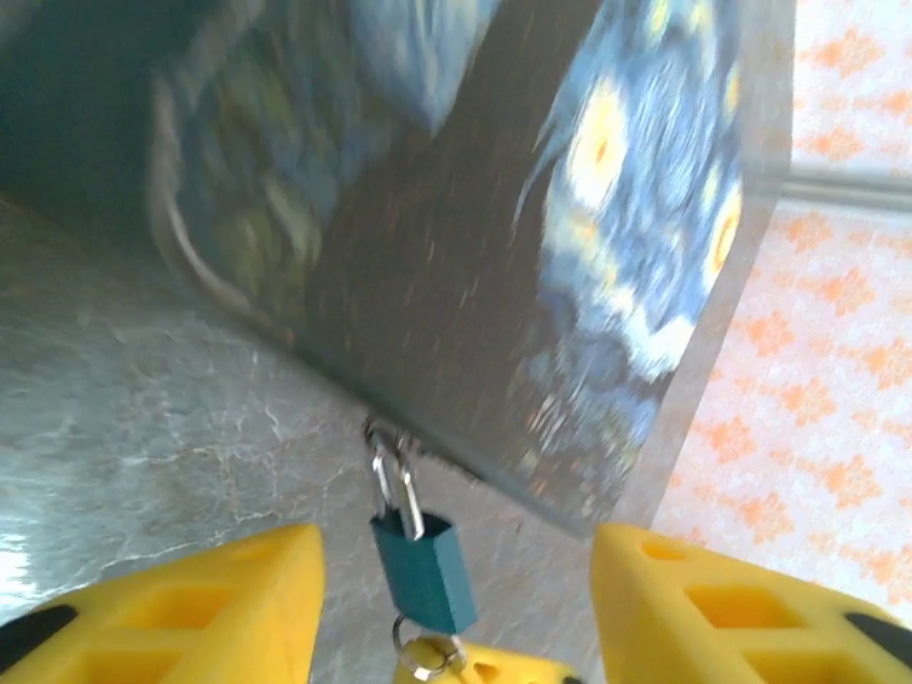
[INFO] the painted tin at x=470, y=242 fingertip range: 0.051 m
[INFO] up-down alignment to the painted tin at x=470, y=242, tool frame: up 0.046 m
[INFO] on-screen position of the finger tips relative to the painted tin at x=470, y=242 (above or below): below
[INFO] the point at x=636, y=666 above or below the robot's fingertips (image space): below
